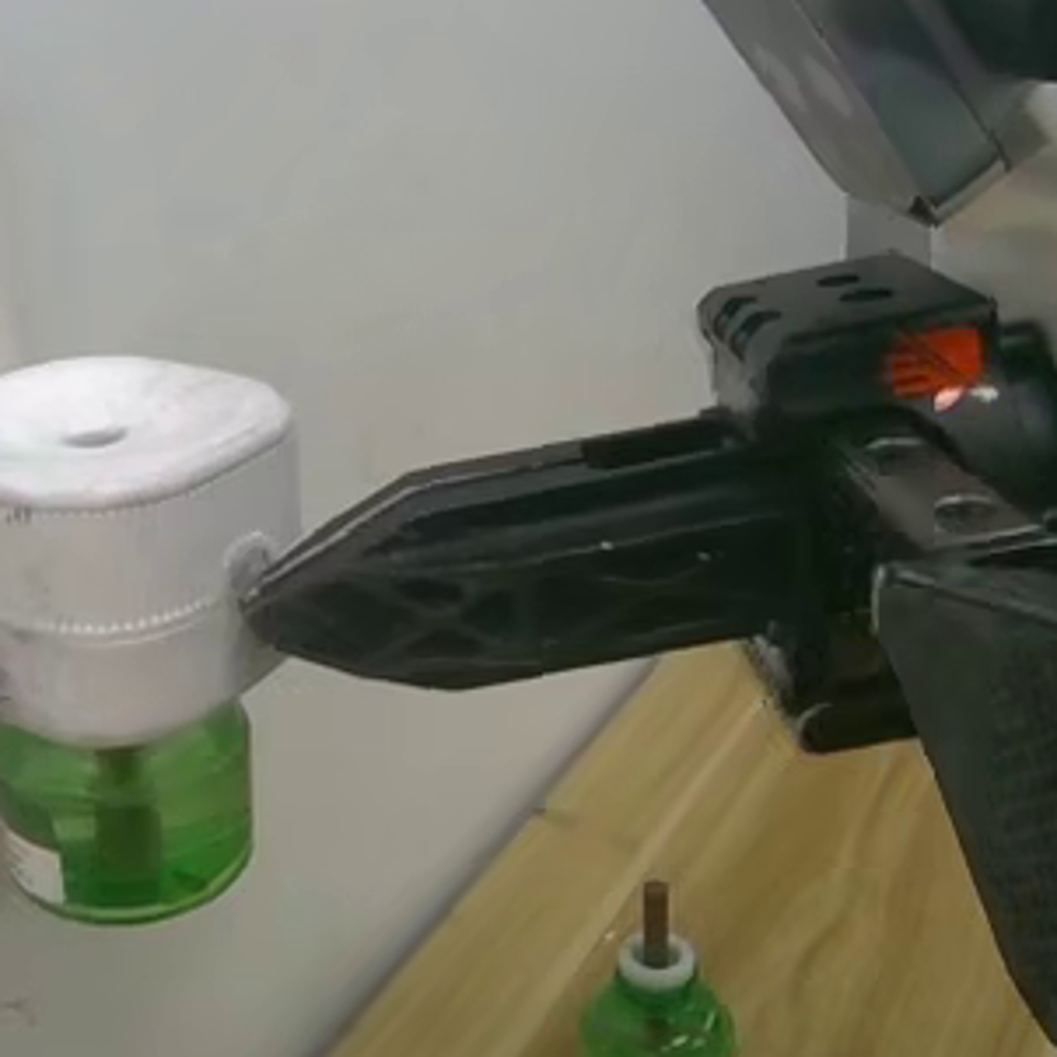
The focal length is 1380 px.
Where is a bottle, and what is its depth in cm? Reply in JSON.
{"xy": [127, 834], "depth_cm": 21.9}
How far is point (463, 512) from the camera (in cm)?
18.7
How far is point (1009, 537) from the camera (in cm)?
14.6
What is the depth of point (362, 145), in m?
0.38
